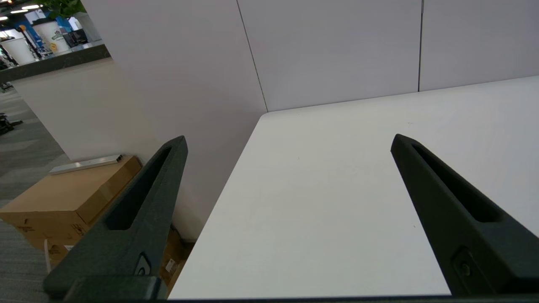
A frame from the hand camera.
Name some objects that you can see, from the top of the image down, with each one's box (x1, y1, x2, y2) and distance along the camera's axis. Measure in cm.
1. white paper cup: [32, 21, 71, 55]; 110.4 cm
2. white paper cup: [0, 38, 35, 65]; 104.4 cm
3. silver metal bar: [49, 154, 123, 175]; 109.5 cm
4. brown cardboard box: [0, 156, 141, 250]; 89.1 cm
5. brown cardboard box: [160, 229, 186, 292]; 134.1 cm

